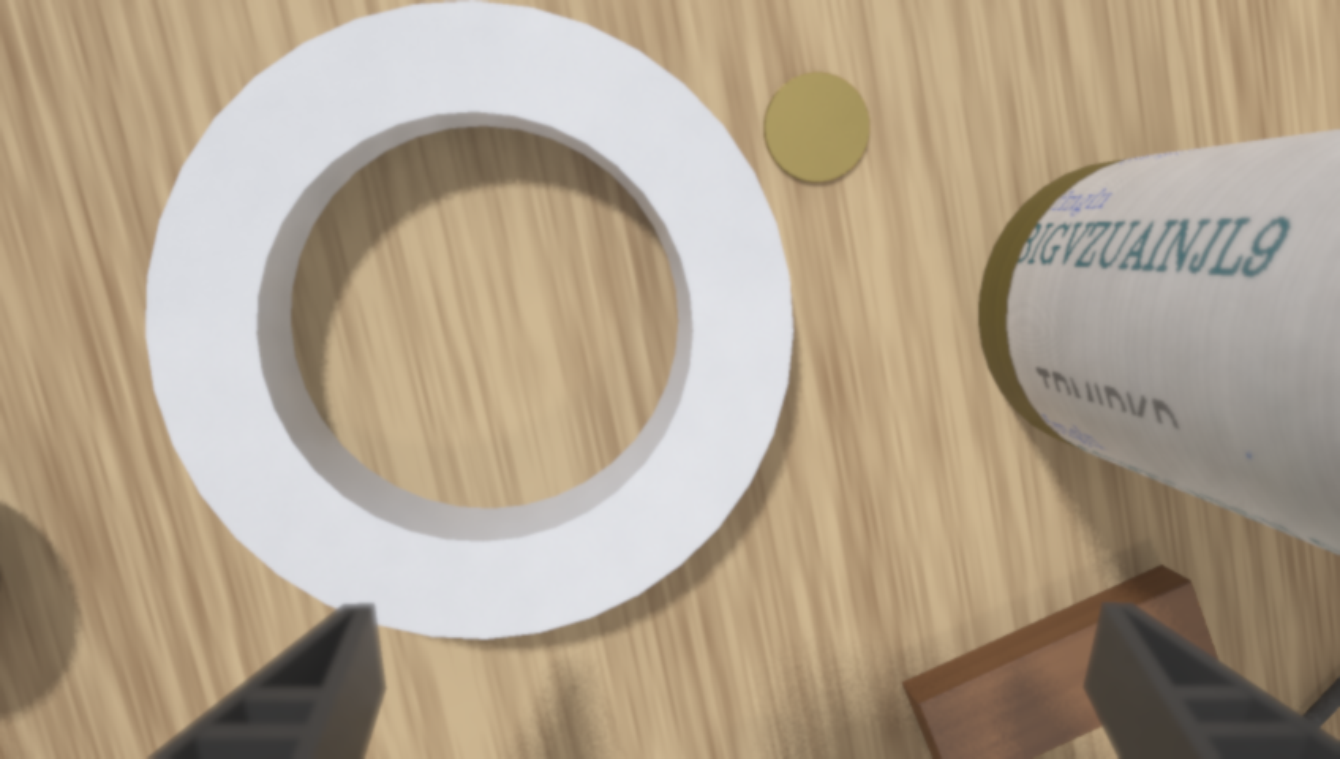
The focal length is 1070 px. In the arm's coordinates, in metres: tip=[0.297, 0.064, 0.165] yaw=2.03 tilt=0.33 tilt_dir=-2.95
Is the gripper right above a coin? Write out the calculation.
Coin: at (816, 127)
Where the gripper would land: (674, 502)
Gap right in the image: about 0.030 m
Gap up in the image: about 0.070 m
Image right, in the arm's axes = (cos(yaw), sin(yaw)) = (cos(2.03), sin(2.03)) = (-0.443, 0.896)
Image up, in the arm's axes = (-sin(yaw), cos(yaw)) = (-0.896, -0.443)
Move = gap right * image right + gap up * image up = 0.030 * (-0.443, 0.896) + 0.070 * (-0.896, -0.443) = (-0.076, -0.004) m
Target = tip + move = (0.297, 0.064) + (-0.076, -0.004) = (0.221, 0.060) m
Length of the move = sqrt((-0.076)^2 + (-0.004)^2) = 0.076 m
Lined up (within 0.02 m)? 0.076 >= 0.02, so no
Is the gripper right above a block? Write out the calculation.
Block: at (1038, 675)
Where the gripper would land: (674, 502)
Gap right in the image: about 0.078 m
Gap up in the image: about -0.042 m
Image right, in the arm's axes = (cos(yaw), sin(yaw)) = (cos(2.03), sin(2.03)) = (-0.443, 0.896)
Image up, in the arm's axes = (-sin(yaw), cos(yaw)) = (-0.896, -0.443)
Move = gap right * image right + gap up * image up = 0.078 * (-0.443, 0.896) + (-0.042) * (-0.896, -0.443) = (0.003, 0.088) m
Target = tip + move = (0.297, 0.064) + (0.003, 0.088) = (0.300, 0.152) m
Length of the move = sqrt(0.003^2 + 0.088^2) = 0.088 m
Lined up (within 0.02 m)? 0.088 >= 0.02, so no
